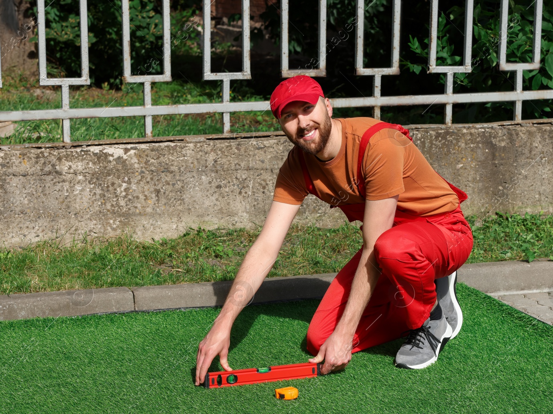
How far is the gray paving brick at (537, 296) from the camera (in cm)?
427.7
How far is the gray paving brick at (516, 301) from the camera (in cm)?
418.4
